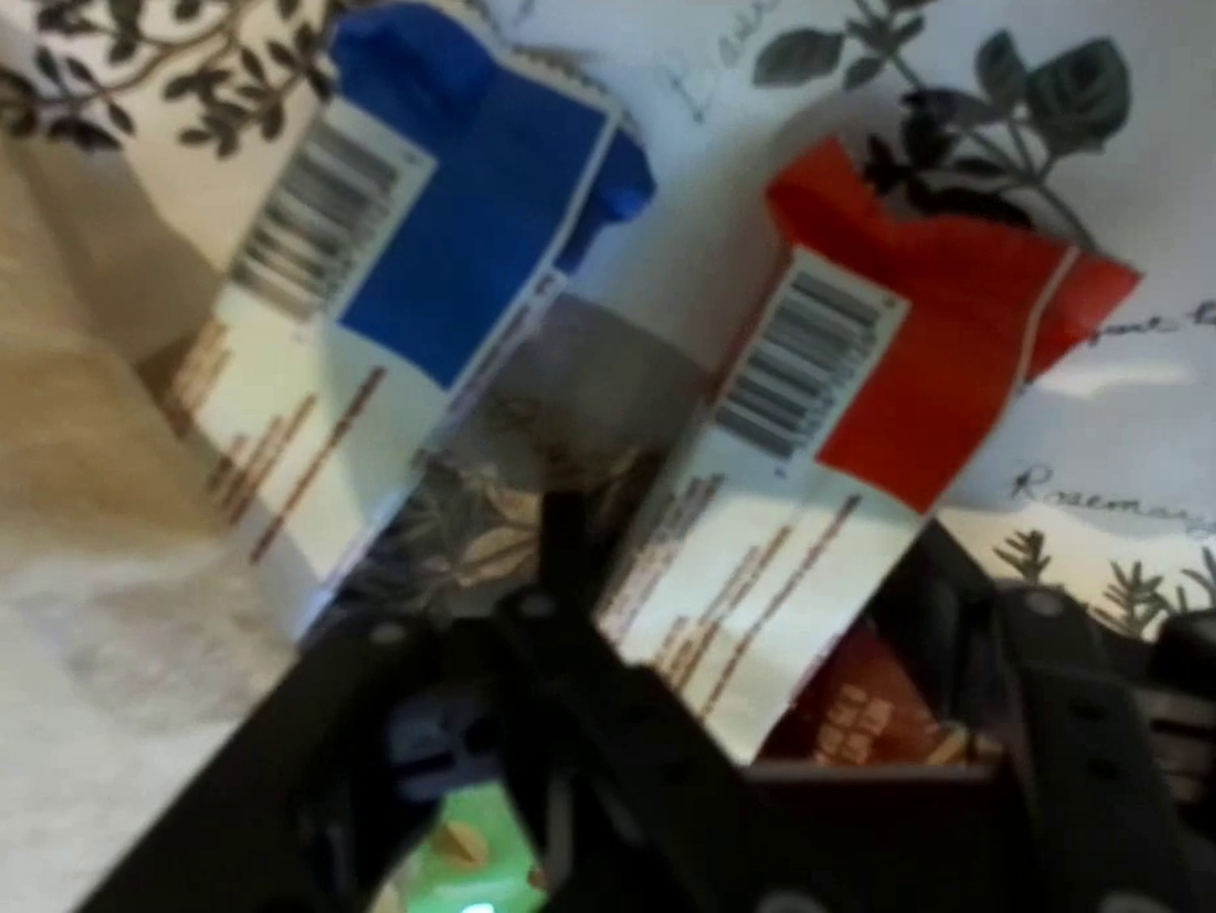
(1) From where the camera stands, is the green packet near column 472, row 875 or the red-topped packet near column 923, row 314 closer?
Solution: The red-topped packet, I think.
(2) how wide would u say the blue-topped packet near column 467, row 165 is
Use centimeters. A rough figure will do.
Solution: About 4 cm across.
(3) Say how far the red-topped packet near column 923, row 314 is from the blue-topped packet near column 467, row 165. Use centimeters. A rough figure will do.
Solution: About 6 cm, straight-line.
